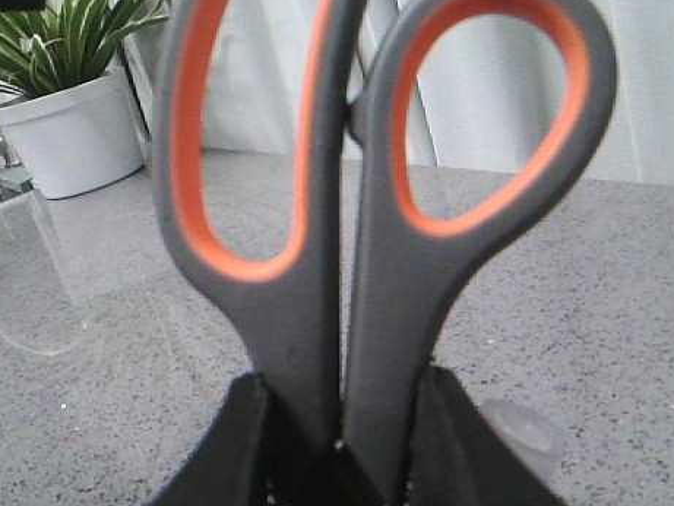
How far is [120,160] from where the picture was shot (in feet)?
3.067

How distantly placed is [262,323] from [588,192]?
1.407 ft

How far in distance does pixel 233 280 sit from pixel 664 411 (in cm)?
22.7

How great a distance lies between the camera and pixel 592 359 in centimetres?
31.9

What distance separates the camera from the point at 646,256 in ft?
1.278

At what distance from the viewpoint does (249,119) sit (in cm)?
86.3

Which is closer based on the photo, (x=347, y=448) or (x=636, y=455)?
(x=347, y=448)

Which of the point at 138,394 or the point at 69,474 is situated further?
the point at 138,394

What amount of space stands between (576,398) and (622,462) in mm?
42

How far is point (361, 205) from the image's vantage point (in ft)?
0.354

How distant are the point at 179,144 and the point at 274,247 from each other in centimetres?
45.2

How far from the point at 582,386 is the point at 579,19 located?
0.234 meters

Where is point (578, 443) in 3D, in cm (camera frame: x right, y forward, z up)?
(9.1, 27.2, -7.2)

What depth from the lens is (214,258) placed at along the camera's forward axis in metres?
0.109

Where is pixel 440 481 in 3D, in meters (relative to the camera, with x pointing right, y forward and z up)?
(0.013, 0.091, -0.029)

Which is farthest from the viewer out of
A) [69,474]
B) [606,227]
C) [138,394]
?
[606,227]

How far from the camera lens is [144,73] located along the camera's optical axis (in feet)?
3.342

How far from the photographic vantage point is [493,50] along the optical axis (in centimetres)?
53.9

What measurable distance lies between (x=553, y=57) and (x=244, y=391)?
0.500m

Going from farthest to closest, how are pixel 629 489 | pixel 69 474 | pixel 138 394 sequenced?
1. pixel 138 394
2. pixel 69 474
3. pixel 629 489

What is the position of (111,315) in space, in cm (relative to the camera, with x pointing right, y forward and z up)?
(-16.2, 52.1, -4.5)

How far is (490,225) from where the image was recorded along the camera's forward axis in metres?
0.102

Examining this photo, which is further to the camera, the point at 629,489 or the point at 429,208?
the point at 429,208
